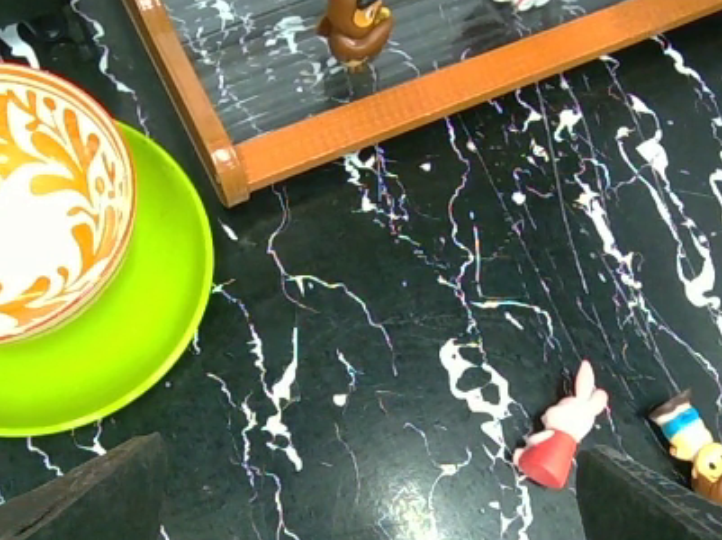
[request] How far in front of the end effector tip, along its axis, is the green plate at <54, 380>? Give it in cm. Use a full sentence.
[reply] Measured along the approach axis, the fingertips are short of the green plate at <54, 380> by 10.8 cm.
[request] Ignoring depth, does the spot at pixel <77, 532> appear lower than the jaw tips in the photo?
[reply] Yes.
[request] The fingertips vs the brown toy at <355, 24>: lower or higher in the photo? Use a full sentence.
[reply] In the photo, the fingertips appear lower than the brown toy at <355, 24>.
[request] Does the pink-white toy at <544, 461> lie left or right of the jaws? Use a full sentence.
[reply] The pink-white toy at <544, 461> is positioned to the gripper's right.
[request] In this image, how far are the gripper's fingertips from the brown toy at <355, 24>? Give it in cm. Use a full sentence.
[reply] The distance from the fingertips to the brown toy at <355, 24> is 22.8 cm.
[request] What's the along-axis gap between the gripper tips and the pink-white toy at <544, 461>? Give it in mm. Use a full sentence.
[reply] Along where the gripper points, the separation between its tips and the pink-white toy at <544, 461> is 81 mm.
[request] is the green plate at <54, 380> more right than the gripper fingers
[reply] no
